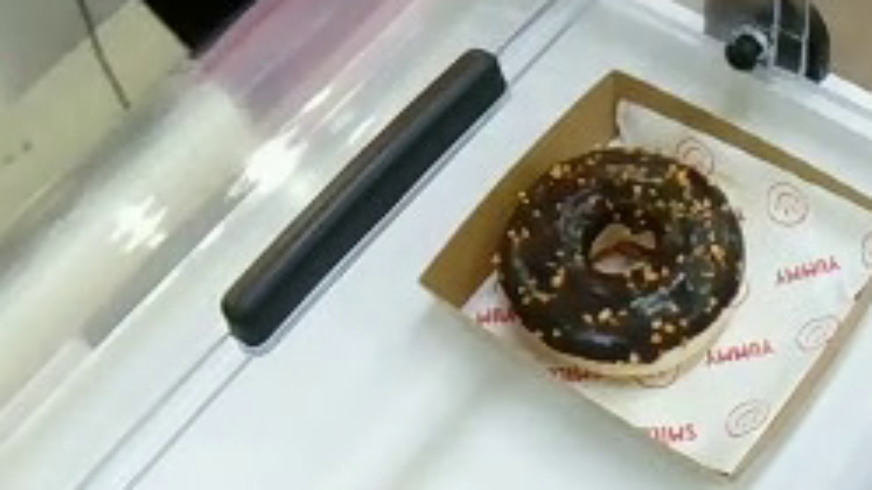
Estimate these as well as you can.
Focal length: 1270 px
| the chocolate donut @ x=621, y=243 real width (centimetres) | 9.0 |
